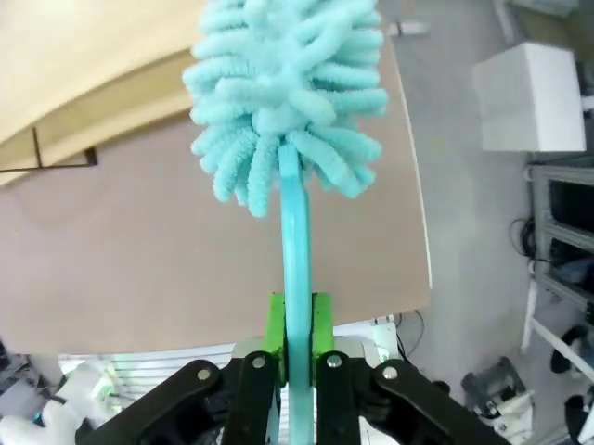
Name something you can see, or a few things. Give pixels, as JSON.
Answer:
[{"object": "fluffy blue duster", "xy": [282, 94]}]

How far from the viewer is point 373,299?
0.625 meters

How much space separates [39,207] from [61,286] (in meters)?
0.194

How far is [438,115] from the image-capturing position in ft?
4.441

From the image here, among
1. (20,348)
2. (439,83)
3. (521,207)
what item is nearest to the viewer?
(20,348)

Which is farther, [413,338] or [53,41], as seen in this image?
[413,338]

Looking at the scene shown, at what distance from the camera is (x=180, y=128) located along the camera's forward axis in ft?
1.852

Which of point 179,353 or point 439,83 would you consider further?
point 439,83

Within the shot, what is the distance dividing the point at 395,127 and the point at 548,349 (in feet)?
6.594

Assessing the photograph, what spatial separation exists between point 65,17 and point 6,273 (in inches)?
30.62

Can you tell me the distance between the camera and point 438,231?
4.822 ft

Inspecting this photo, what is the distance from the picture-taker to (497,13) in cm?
120.9

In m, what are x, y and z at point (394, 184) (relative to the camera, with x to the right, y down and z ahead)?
(0.175, -0.081, 0.575)

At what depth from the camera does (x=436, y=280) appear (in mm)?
1523

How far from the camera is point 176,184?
58.7 cm

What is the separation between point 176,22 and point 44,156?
0.376m

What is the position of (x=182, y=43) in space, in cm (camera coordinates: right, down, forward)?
(-8.8, -14.4, 22.1)

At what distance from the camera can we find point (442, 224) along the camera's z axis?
146.2 cm
